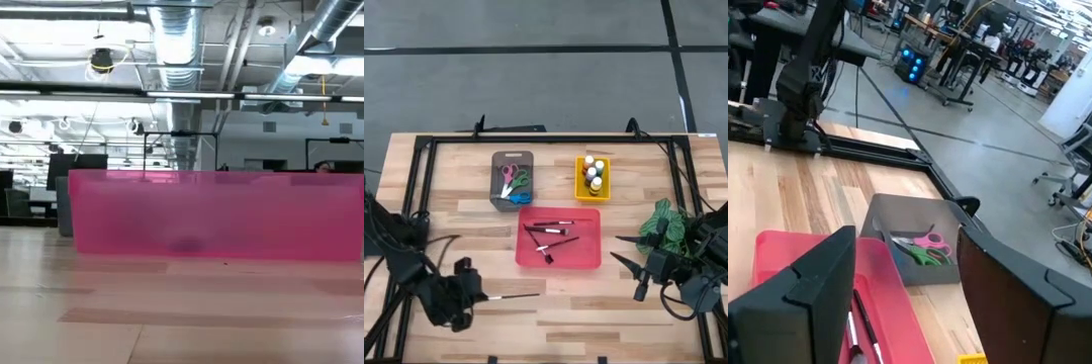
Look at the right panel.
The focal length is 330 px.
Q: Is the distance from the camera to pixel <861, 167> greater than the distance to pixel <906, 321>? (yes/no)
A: yes
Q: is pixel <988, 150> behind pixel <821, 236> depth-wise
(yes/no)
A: yes
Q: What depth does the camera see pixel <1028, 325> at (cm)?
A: 6.7
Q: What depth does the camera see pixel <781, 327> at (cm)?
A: 4.6
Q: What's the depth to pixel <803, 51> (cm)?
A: 61.3
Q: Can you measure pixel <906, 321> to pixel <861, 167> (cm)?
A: 43.5
